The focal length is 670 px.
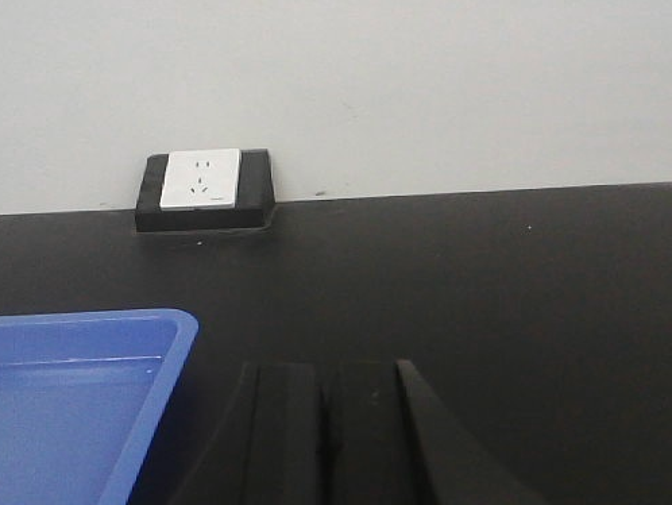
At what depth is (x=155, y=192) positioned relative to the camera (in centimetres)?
75.6

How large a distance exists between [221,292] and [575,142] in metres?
0.45

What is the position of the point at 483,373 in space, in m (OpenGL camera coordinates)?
(0.098, -0.080, -0.447)

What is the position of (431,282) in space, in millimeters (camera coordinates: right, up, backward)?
(82, -26, -576)

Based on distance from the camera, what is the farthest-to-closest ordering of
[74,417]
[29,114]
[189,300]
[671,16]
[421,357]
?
[29,114], [671,16], [189,300], [421,357], [74,417]

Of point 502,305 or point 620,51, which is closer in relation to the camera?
point 502,305

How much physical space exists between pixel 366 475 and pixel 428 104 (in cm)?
71.8

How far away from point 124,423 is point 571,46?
23.94 inches

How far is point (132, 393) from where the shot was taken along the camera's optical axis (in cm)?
45.3

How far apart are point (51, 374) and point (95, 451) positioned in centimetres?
10.5

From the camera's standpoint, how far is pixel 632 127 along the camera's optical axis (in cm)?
77.1

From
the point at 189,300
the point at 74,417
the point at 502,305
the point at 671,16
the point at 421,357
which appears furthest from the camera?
the point at 671,16

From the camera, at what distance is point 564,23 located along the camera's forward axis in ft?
2.41

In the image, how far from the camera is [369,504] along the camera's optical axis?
8.5 centimetres

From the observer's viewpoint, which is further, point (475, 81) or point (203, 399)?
point (475, 81)

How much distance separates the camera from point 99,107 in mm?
789

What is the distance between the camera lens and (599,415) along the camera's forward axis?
0.40 meters

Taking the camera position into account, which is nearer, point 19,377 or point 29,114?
point 19,377

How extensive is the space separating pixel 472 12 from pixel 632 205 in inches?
10.60

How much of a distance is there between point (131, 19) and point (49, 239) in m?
0.27

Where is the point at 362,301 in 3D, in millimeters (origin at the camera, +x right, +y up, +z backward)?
(22, -41, -554)

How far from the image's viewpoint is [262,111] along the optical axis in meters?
0.78

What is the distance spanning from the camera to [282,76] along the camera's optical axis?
766 mm
